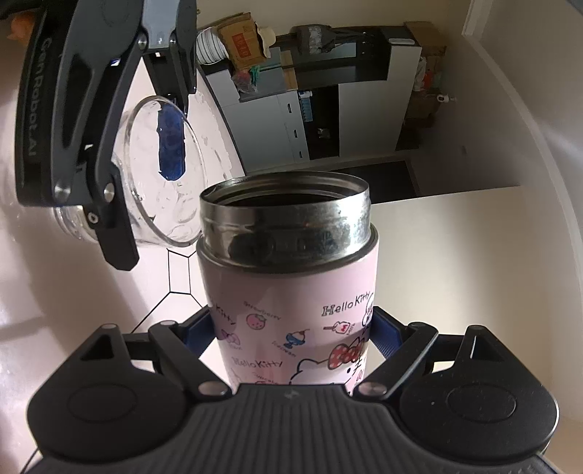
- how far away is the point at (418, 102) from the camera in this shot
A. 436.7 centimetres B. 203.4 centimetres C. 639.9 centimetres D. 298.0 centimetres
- B
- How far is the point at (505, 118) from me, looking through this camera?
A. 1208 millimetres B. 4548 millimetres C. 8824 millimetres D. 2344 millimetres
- A
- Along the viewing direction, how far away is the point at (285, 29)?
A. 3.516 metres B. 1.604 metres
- B
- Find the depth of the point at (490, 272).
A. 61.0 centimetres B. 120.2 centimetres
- B
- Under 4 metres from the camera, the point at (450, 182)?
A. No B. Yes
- B
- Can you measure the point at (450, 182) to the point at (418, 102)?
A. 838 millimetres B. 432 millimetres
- A
